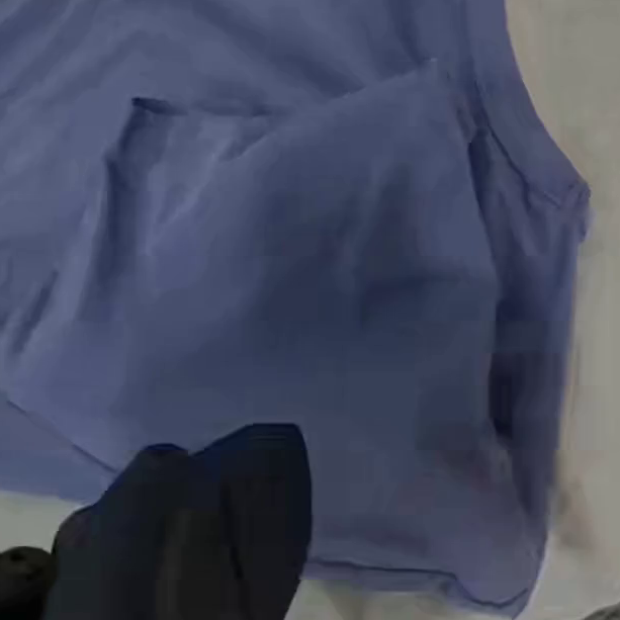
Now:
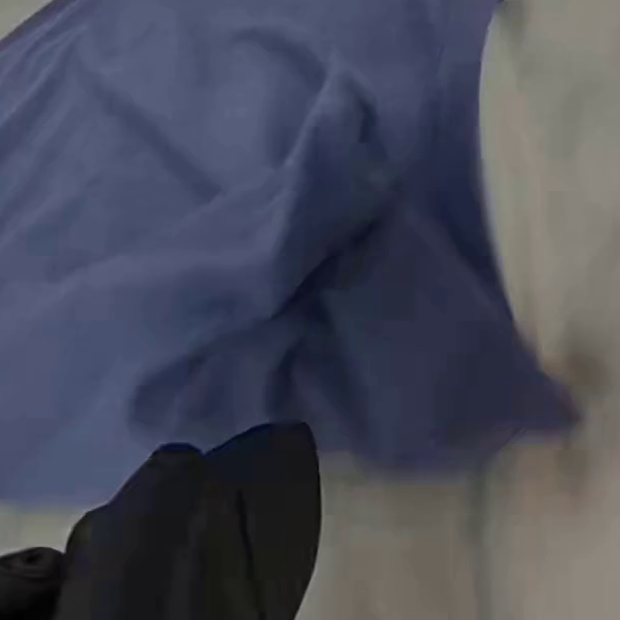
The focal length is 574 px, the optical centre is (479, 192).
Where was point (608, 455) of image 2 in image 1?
[591, 273]
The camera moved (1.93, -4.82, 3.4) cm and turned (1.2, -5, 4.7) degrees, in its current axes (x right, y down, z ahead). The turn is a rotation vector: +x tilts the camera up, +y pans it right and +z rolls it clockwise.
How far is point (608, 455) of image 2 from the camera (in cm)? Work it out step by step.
In image 1: (591, 273)
Lens distortion: too large to triangulate
Depth ≈ 15.2 cm
